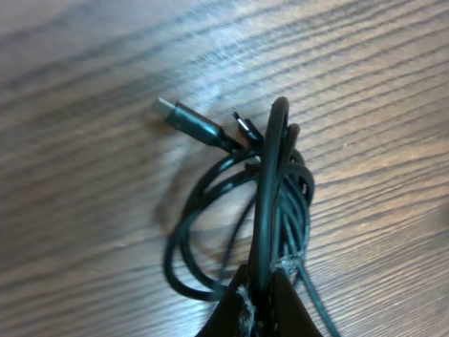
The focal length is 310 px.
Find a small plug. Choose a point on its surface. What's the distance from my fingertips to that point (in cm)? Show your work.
Where the fingertips would meet: pixel (264, 282), depth ~ 9.5 cm
Small plug: pixel (178, 115), depth ~ 15.1 cm
Ahead = object depth - fingertip depth = 15.1 - 9.5 = 5.6 cm
Right of the fingertips ~ -4.2 cm
Down from the fingertips ~ -6.2 cm
Total distance = sqrt(ahead**2 + right**2 + down**2) = sqrt(5.6**2 + (-4.2)**2 + (-6.2)**2) = 9.4 cm
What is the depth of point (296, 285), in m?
0.197
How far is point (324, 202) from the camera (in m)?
0.192
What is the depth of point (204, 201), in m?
0.163
